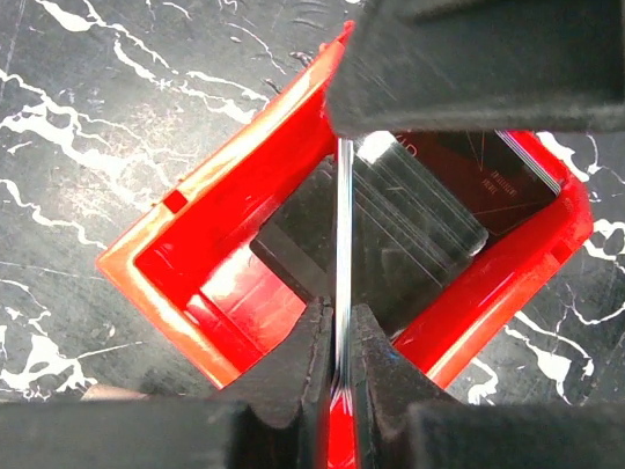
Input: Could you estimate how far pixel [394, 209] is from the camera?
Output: 9.7 inches
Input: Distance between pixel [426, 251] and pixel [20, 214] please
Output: 7.9 inches
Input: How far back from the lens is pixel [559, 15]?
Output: 3.3 inches
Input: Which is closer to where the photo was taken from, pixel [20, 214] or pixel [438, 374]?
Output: Pixel [438, 374]
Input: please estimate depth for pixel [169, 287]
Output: 7.5 inches
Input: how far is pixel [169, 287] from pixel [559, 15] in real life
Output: 6.1 inches
